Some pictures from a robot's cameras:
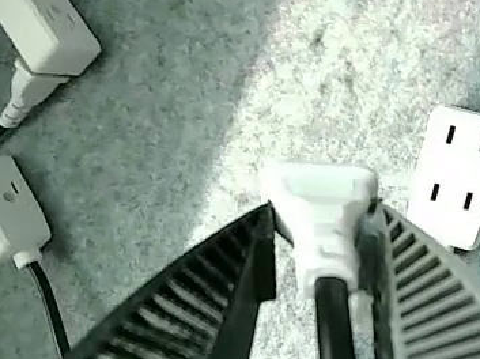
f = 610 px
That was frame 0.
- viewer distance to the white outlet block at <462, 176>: 21 cm
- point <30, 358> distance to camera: 32 cm
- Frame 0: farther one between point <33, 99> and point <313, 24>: point <33, 99>
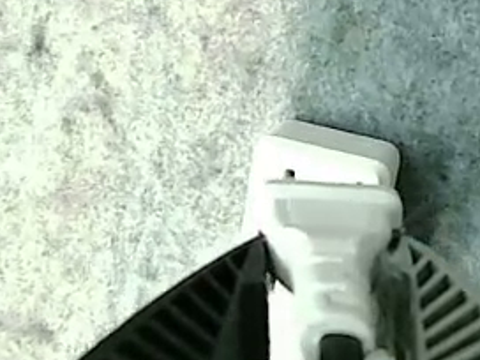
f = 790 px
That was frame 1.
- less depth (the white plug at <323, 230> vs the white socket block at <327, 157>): the white plug
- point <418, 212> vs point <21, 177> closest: point <418, 212>
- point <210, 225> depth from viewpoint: 20 cm
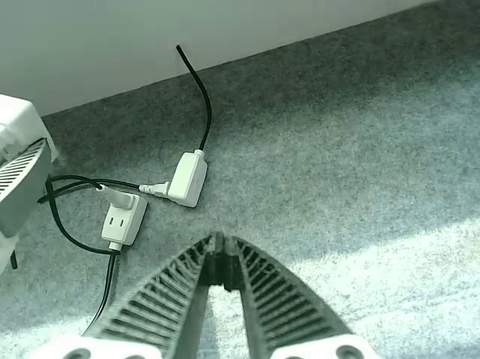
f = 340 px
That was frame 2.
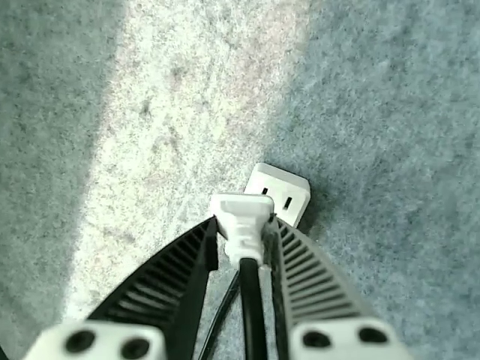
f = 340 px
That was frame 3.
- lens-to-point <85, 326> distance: 8 cm
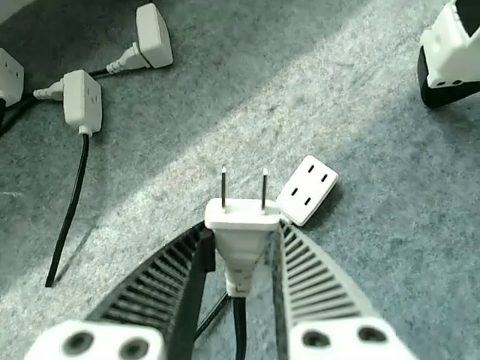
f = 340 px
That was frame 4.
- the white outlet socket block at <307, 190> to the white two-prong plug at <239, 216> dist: 15 cm
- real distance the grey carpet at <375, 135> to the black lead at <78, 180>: 25 cm
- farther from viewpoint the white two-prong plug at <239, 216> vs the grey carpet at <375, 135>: the grey carpet
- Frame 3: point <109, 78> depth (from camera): 18 cm
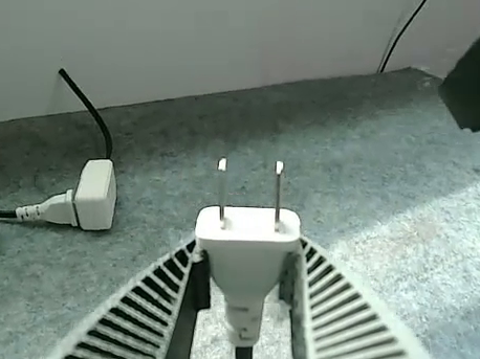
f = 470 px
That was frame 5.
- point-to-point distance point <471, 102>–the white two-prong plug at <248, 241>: 6 cm
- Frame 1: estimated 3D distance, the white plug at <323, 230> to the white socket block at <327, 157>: 4 cm
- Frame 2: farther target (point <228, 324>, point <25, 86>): point <25, 86>
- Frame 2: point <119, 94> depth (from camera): 42 cm
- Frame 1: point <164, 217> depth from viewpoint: 20 cm
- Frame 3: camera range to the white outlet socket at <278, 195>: 16 cm
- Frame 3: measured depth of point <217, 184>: 18 cm
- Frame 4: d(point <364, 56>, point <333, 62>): 3 cm
